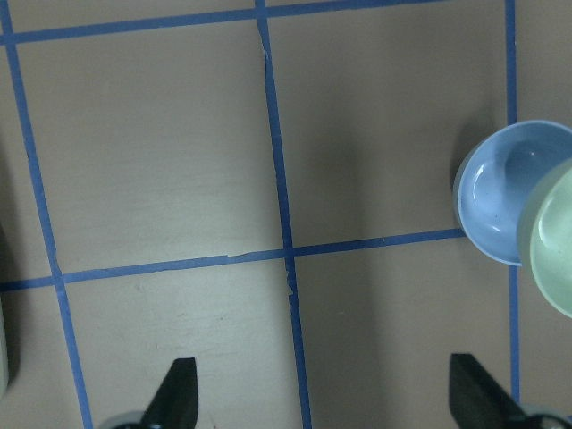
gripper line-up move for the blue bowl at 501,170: Right 20.3 centimeters / up 7.4 centimeters.
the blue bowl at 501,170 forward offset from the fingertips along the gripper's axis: 27.3 centimeters.
